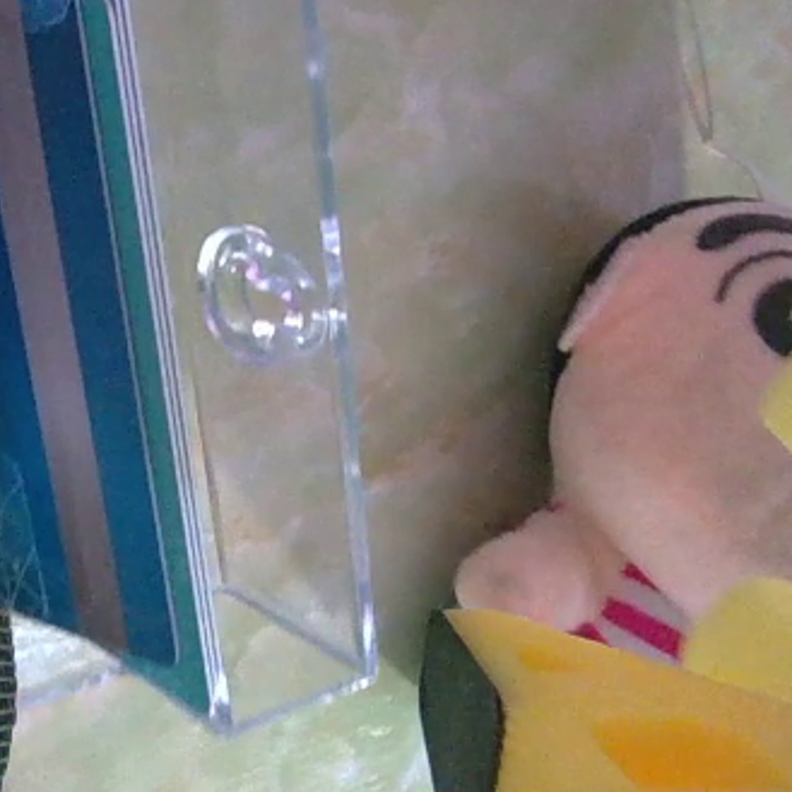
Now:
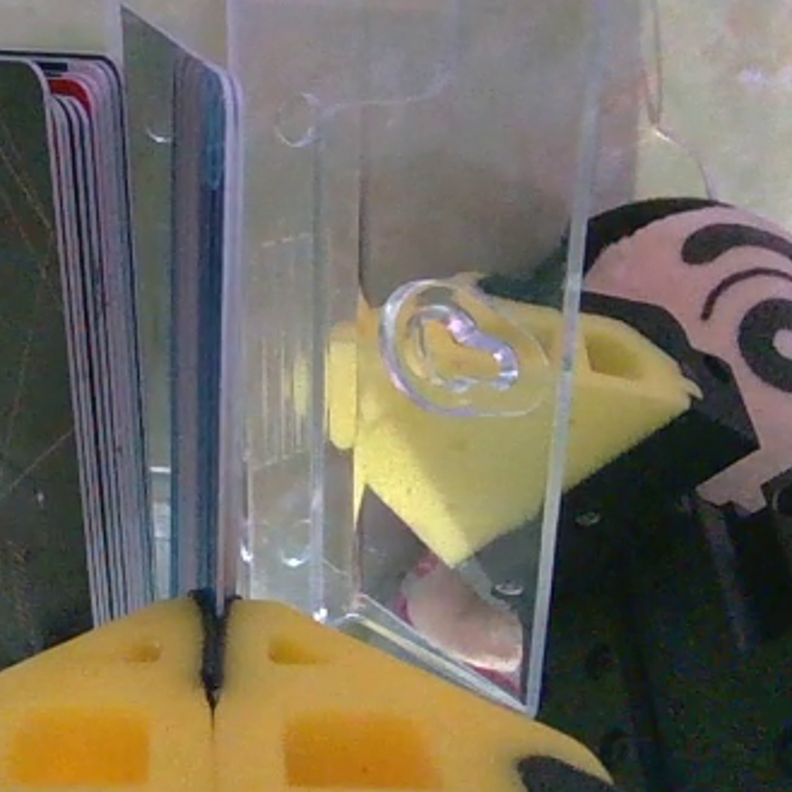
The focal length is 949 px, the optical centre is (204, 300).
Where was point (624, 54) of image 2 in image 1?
[667, 74]
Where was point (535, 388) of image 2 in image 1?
moved
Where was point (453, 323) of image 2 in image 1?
moved
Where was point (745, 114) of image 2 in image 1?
out of view
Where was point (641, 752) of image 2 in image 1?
hidden
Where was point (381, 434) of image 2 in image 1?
moved
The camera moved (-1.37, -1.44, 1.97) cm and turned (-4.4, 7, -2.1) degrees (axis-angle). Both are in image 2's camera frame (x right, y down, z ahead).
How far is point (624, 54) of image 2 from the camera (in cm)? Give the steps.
Same point in image 1: (667, 74)
Lens distortion: small
Without the rotation = (667, 74) rotated by (4.4, -7, 2.1) degrees = (547, 24)
Disparity in x = 547 - 624 = -77 px
Pixels from centre = 547 - 204 = 343 px
Depth = (focal length * move right - pixels from centre * move ahead) / disparity = (949 * (-1.37) - 343 * 1.97) / (-77) = (-1300.13 - 675.71) / (-77) = -1975.84 / (-77) = 25.7 cm
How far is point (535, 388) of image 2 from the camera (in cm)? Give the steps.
Same point in image 1: it moved, so can't triangulate
Estimated depth ≈ 15.2 cm
